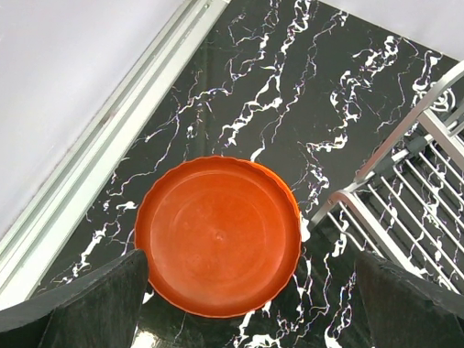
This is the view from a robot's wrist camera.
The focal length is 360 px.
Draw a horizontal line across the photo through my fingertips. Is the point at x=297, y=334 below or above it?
below
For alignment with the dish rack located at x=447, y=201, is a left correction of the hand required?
no
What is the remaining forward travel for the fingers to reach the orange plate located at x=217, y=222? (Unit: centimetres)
17.4
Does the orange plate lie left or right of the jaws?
left
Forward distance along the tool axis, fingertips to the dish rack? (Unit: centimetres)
25.5
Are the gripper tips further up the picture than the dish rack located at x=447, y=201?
no
